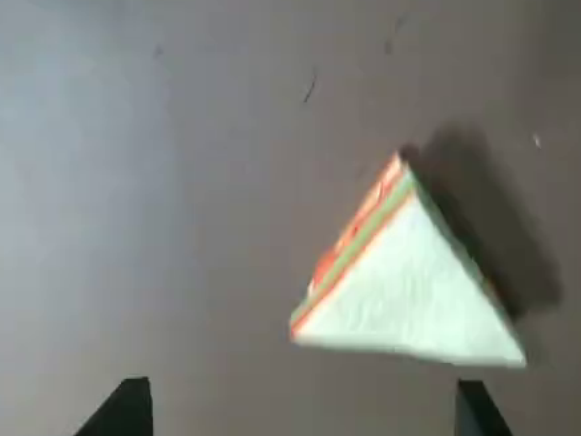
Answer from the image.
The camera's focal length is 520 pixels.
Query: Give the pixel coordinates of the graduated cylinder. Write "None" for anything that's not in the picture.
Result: None
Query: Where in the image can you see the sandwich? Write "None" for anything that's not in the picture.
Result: (407, 275)
